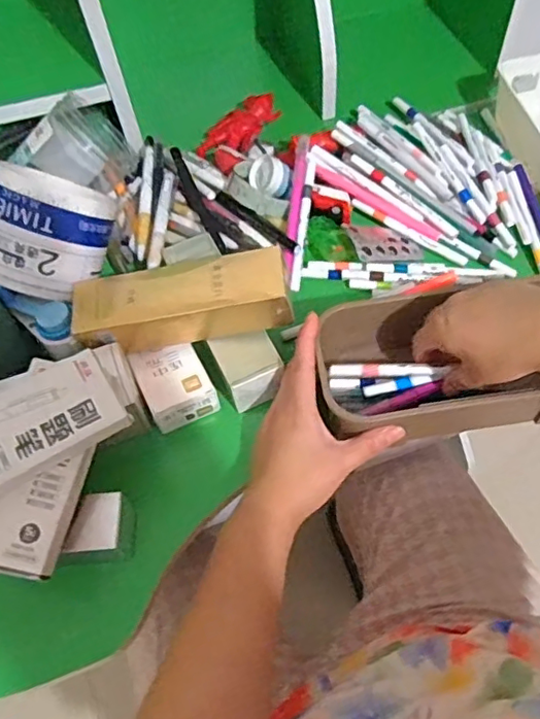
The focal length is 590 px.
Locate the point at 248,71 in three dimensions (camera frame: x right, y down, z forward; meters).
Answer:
(-0.022, -0.359, 0.773)

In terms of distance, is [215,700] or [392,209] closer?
[215,700]

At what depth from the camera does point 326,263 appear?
0.59 m

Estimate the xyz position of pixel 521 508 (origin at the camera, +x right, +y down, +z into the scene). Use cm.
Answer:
(48.0, 28.3, 105.7)

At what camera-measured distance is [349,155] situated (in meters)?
0.64

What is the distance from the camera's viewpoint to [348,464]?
0.44 meters

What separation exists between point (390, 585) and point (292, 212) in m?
0.39

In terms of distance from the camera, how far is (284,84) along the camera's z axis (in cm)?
76.3

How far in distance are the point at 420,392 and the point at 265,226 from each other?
0.23 metres

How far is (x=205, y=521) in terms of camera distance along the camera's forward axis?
0.49 metres

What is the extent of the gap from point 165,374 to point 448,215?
1.065ft

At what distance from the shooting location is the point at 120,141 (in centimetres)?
63.5

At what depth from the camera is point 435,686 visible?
37.9 cm

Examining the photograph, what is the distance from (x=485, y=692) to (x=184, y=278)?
36.9cm

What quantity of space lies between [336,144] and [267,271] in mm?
246

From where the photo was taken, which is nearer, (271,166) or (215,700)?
(215,700)

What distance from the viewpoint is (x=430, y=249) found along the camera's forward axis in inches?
23.28

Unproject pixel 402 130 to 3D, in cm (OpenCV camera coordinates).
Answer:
(14.8, -25.0, 65.2)

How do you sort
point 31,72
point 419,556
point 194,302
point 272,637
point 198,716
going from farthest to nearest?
point 31,72 → point 419,556 → point 194,302 → point 272,637 → point 198,716

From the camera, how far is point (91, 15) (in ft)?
1.78

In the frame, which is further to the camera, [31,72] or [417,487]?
[31,72]

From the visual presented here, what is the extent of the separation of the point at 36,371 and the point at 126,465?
0.10 metres

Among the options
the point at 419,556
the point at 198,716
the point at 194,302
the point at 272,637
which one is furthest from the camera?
the point at 419,556
